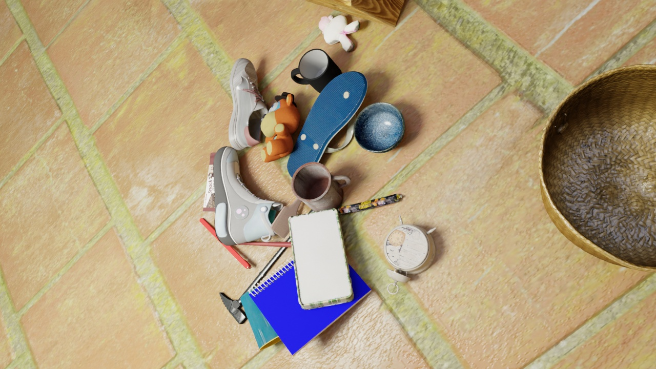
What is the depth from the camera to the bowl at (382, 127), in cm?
103.9
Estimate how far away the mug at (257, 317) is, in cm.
104.5
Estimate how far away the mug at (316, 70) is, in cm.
112.4
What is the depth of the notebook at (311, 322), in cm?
101.1
